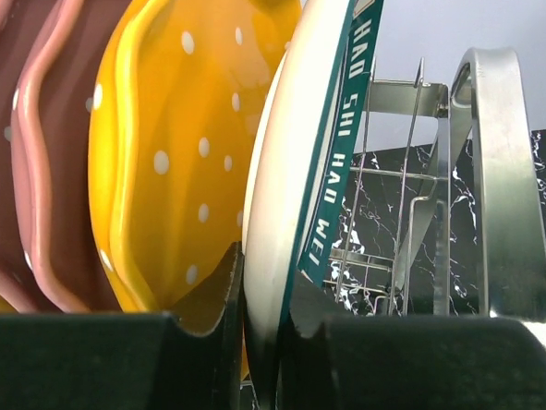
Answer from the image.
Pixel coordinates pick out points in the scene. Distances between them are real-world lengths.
Distance from the spot at (97, 150) to the spot at (139, 144)? -> 1.2 cm
Estimate depth: the spot at (219, 95). -> 12.5 cm
Work out how far the spot at (97, 150) is from the camera's viewpoint. -> 9.1 cm
